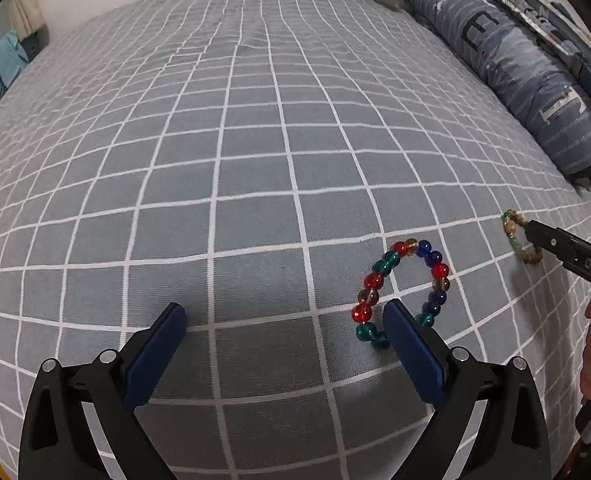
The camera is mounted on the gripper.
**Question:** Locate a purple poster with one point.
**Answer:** Not in this picture

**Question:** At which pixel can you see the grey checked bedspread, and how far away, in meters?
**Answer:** (x=246, y=176), 0.152 meters

